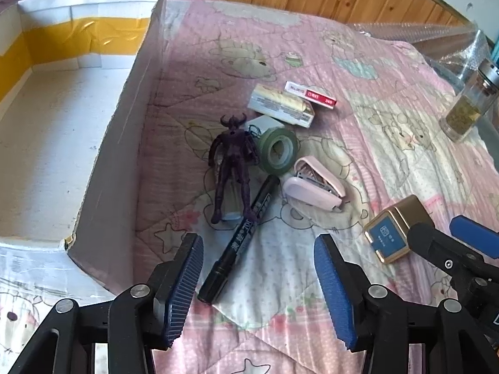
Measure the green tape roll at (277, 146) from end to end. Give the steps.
Actual span ≈ 4.5 cm
Opposite edges: (275, 127), (282, 174)
Span in pixels = √((282 − 275)² + (174 − 127)²) = 48 px
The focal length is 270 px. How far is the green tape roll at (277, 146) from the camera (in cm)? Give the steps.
Distance = focal length × actual span / span in pixels = 270 × 4.5 / 48 = 25.3 cm
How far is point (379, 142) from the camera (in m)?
0.356
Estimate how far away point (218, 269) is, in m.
0.188
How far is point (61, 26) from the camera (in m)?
0.256
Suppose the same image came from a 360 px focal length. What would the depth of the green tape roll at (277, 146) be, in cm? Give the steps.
Distance = focal length × actual span / span in pixels = 360 × 4.5 / 48 = 33.8 cm
